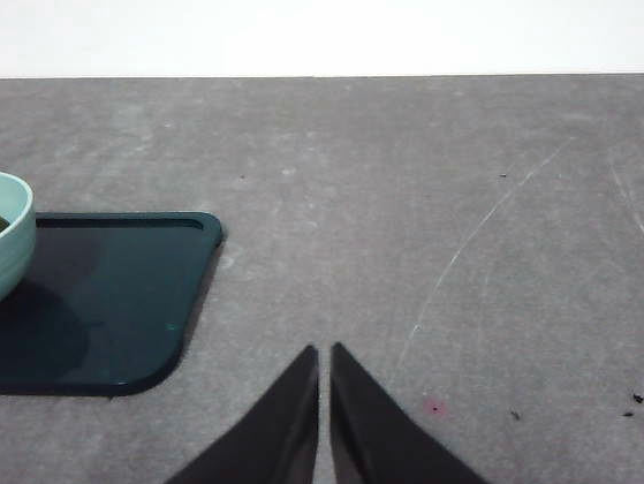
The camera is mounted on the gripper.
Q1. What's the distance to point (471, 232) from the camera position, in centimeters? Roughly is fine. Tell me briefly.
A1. The estimated depth of point (471, 232) from the camera is 37 cm.

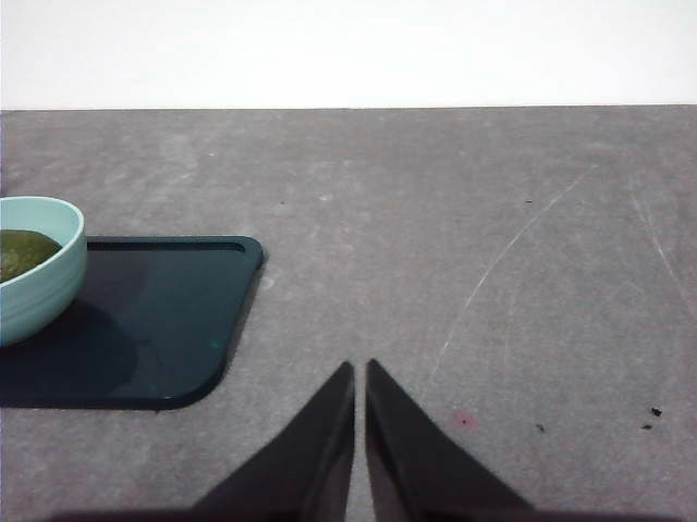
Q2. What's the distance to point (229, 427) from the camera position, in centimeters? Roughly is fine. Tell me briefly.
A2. The estimated depth of point (229, 427) from the camera is 25 cm.

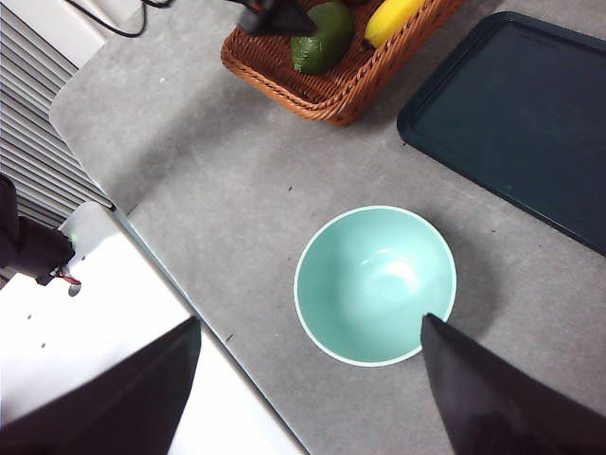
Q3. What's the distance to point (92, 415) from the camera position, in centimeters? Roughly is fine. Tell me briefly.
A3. The estimated depth of point (92, 415) from the camera is 7 cm.

